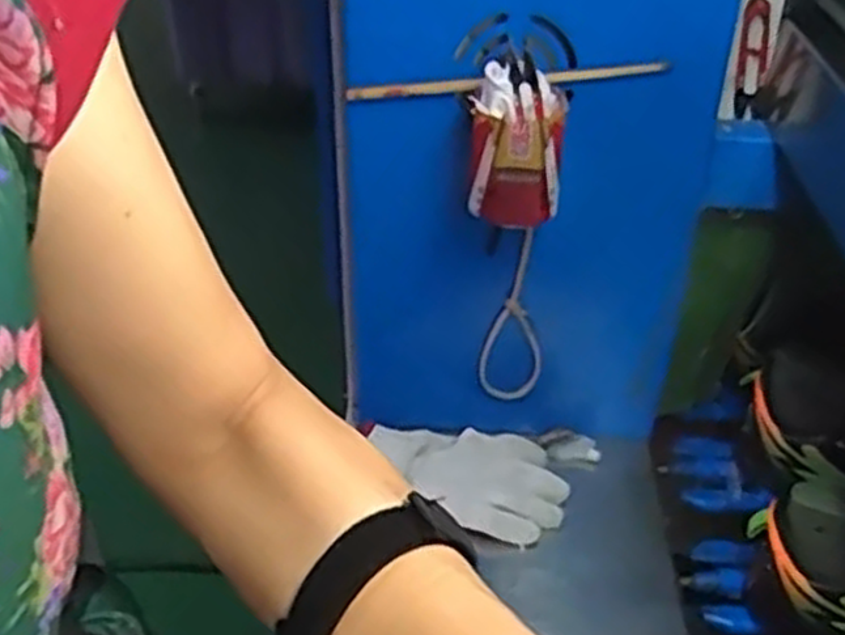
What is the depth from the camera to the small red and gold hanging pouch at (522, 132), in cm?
68.5
